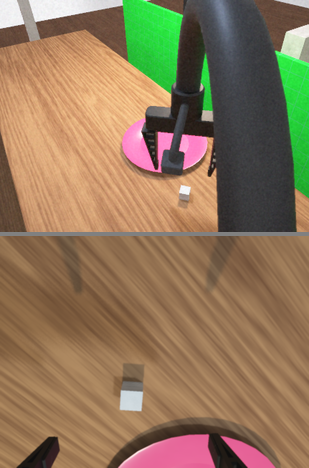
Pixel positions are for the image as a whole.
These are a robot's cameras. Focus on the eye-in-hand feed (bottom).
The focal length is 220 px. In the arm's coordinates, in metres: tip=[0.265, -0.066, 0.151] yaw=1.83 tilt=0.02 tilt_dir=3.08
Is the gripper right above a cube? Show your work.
Cube: at (131, 396)
Spot straight below the gripper: (137, 391)
Offset right in the picture ≈ -0.008 m
Offset up in the picture ≈ -0.005 m
Picture right, in the arm's axes = (cos(yaw), sin(yaw)) = (cos(1.83), sin(1.83)) = (-0.256, 0.967)
Picture up, in the arm's axes = (-sin(yaw), cos(yaw)) = (-0.967, -0.256)
Move = offset right × picture right + offset up × picture up = -0.008 × (-0.256, 0.967) + (-0.005) × (-0.967, -0.256) = (0.007, -0.006) m
Goal = tip + move = (0.265, -0.066) + (0.007, -0.006) = (0.272, -0.072) m
Length of the move = √(0.007² + (-0.006)²) = 0.009 m
Lined up (within 0.02 m)? 0.009 < 0.02, so yes
